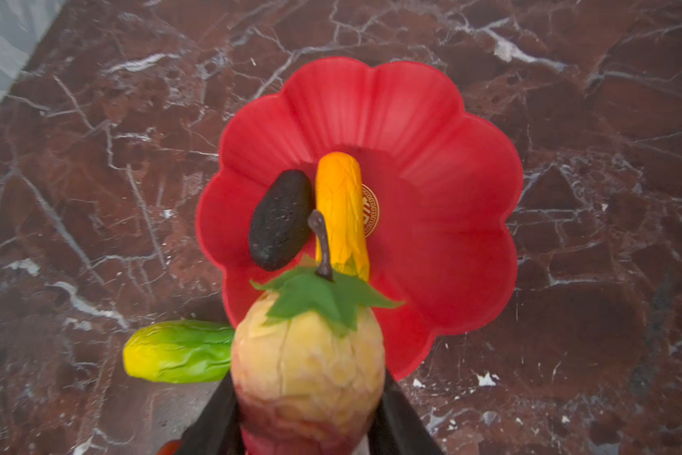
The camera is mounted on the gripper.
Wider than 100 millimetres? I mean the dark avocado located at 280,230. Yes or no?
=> no
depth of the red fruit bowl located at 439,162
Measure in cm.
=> Depth: 24.3 centimetres.
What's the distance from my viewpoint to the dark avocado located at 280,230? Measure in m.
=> Depth: 0.219 metres.
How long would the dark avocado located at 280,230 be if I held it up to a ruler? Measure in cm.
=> 8.2 centimetres end to end.
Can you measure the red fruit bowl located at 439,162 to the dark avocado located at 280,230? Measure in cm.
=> About 15.2 centimetres, straight-line.
